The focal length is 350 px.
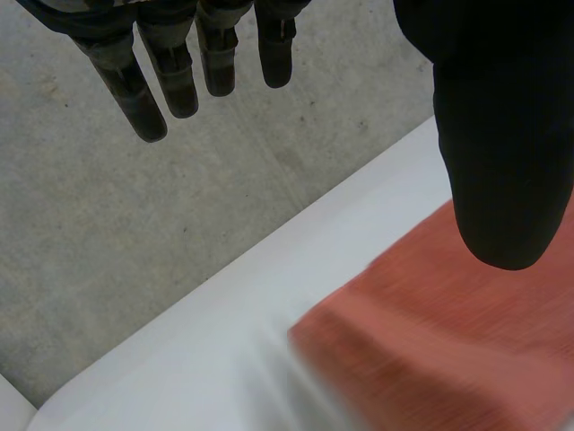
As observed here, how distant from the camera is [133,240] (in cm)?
61.2

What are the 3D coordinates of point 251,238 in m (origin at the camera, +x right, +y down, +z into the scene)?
(-0.070, 0.038, 0.682)

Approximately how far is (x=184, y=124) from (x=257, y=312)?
1.238ft

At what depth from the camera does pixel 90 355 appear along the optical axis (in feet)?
1.970

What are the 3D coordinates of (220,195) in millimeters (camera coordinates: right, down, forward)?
(-126, -43, 657)

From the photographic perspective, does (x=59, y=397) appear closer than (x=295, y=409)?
No

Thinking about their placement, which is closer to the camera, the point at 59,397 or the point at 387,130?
the point at 59,397

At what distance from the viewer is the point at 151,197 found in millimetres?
617

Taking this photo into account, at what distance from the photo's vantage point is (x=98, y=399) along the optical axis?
0.449 m

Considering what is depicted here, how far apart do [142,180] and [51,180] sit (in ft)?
0.449

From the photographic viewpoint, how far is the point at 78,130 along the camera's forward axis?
1.880 ft

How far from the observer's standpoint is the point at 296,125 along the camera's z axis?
2.293 feet

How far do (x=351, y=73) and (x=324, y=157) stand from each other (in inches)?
7.37

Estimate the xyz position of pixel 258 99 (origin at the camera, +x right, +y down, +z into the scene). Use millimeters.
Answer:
(-55, -227, 670)

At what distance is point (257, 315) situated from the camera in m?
0.419

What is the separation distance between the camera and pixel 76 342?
0.593 metres

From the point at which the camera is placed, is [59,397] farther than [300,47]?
No

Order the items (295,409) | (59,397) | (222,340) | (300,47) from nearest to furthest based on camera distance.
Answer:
1. (295,409)
2. (222,340)
3. (59,397)
4. (300,47)

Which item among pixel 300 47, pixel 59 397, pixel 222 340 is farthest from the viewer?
pixel 300 47

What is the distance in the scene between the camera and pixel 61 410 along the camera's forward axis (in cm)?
49.0

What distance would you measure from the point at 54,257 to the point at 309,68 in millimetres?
575

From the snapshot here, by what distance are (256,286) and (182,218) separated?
0.224 m

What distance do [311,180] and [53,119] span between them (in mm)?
460
